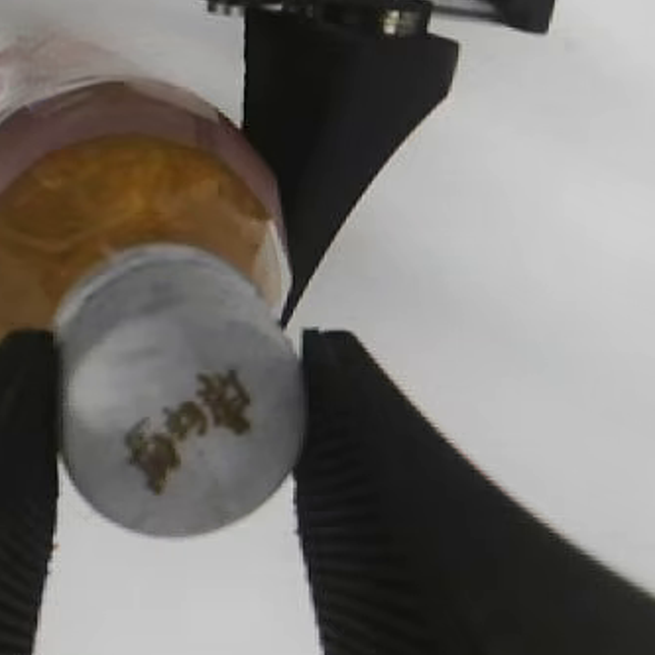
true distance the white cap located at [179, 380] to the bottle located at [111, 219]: 38 mm
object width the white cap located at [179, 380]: 27 mm
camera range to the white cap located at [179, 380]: 107 mm
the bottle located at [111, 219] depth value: 139 mm
